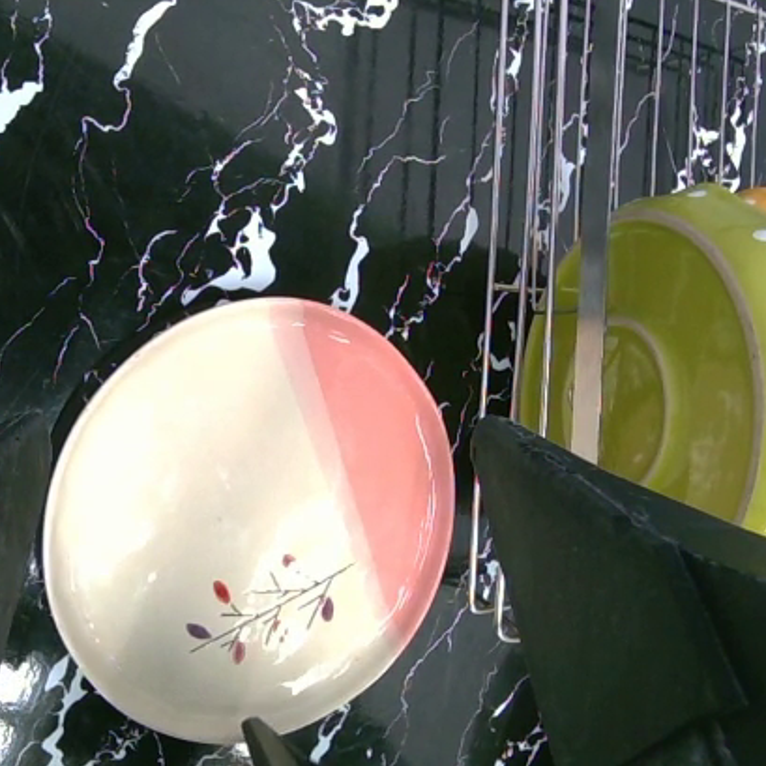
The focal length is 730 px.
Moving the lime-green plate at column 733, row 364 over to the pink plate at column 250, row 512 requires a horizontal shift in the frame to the left.
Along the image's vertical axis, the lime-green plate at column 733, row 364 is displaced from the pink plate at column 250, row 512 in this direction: up.
